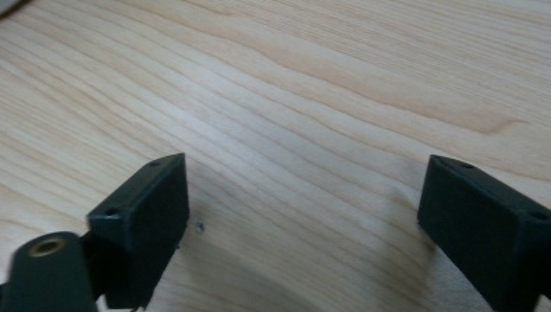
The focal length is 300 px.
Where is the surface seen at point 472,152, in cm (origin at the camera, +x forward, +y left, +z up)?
(11.4, -7.4, 0.1)

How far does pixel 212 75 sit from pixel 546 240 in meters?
0.12

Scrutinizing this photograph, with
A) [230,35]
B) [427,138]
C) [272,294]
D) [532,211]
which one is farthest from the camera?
[230,35]

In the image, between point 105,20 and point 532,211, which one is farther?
point 105,20

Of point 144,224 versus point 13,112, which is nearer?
point 144,224

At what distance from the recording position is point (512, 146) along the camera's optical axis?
0.377 feet

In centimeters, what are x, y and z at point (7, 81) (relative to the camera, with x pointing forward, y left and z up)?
(13.3, 11.9, 3.3)

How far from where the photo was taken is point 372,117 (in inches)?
4.78

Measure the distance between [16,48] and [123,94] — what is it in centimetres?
6.4

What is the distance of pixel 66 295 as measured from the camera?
0.156 ft

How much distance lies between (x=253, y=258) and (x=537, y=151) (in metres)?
0.11

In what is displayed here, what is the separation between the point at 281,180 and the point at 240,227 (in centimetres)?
2.2

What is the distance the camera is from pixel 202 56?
13.8 centimetres

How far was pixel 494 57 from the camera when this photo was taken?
0.446ft

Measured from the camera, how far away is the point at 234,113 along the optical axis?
123 millimetres

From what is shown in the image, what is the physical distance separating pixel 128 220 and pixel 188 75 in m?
0.09

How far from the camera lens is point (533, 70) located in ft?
0.43

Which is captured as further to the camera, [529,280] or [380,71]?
[380,71]

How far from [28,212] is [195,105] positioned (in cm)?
7.1

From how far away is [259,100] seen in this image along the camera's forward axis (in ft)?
0.41

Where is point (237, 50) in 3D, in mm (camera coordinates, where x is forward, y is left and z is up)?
(139, 18, 48)

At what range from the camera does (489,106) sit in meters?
0.12

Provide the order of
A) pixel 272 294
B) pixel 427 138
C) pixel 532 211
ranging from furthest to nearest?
pixel 427 138
pixel 272 294
pixel 532 211
